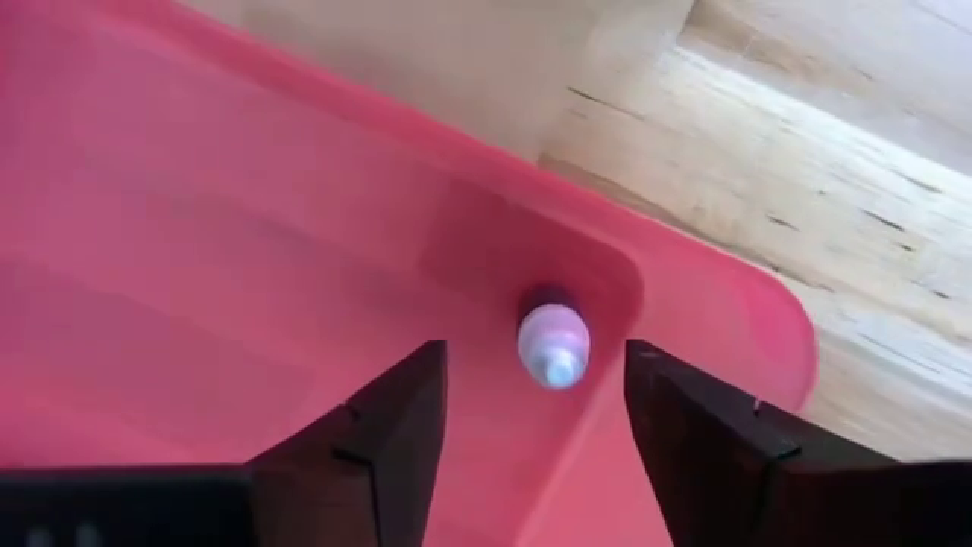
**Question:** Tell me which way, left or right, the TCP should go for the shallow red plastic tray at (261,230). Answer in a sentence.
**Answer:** To bring the tool in line with the shallow red plastic tray, nudge it left.

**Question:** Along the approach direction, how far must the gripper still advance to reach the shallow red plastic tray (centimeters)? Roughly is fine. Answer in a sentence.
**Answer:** Only counting the approach direction, the shallow red plastic tray is forward of the fingertip plane by 5 cm.

